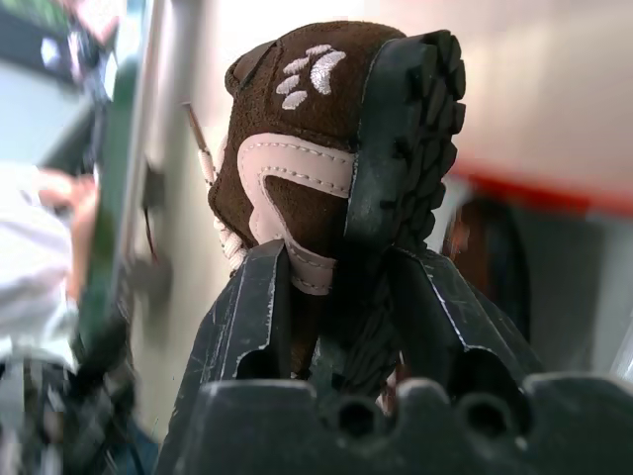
From the camera's point of view, which is nearer: the surface at (311, 296) or the surface at (300, 458)? -> surface at (300, 458)
Tell me which of the surface at (317, 63) and the surface at (193, 426) is more distant from the lens. -> surface at (317, 63)
Find the real distance, not the image one, between the surface at (436, 282) and the surface at (193, 426). (Unit: centimetres) -> 5.0
From where this photo was taken, how far away is the surface at (436, 282)? (Unit: centimetres) -> 7.7
Estimate the distance between the camera and the surface at (192, 413). (Unit: centimetres) -> 6.1
Estimate the camera's range to the surface at (241, 363). (Unit: centimetres) -> 6.2
